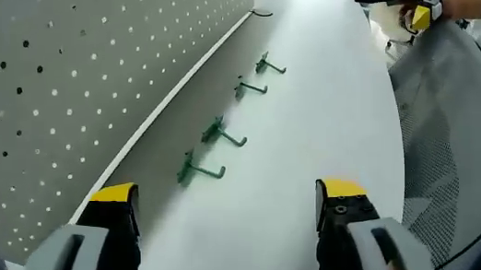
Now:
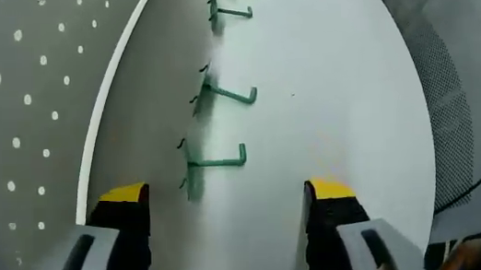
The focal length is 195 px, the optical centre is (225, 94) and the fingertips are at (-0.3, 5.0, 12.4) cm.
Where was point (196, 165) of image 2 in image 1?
[192, 167]
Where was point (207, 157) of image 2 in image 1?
[200, 166]
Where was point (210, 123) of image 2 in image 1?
[210, 150]
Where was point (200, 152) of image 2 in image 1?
[197, 162]
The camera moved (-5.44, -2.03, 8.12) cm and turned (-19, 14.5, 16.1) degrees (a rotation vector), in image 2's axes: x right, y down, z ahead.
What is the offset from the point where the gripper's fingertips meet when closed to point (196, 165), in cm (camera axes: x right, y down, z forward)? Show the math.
Same point in image 1: (192, 167)
Lens distortion: too large to triangulate
Depth ~ 12.8 cm
Right of the camera ~ -2.0 cm
Down from the camera ~ 4.9 cm
From the fingertips = (right, down, depth) - fingertips = (-2.0, 4.9, 12.8) - (-0.3, 5.0, 12.4) = (-1.7, -0.1, 0.4) cm
Would the fingertips close on that exact spot? yes
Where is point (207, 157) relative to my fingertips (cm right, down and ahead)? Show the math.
Same point in image 1: (200, 166)
Lens distortion: too large to triangulate
Depth ~ 13.1 cm
Right of the camera ~ -1.2 cm
Down from the camera ~ 4.4 cm
From the fingertips = (right, down, depth) - fingertips = (-1.2, 4.4, 13.1) - (-0.3, 5.0, 12.4) = (-0.9, -0.6, 0.7) cm
Would the fingertips close on that exact spot? maybe
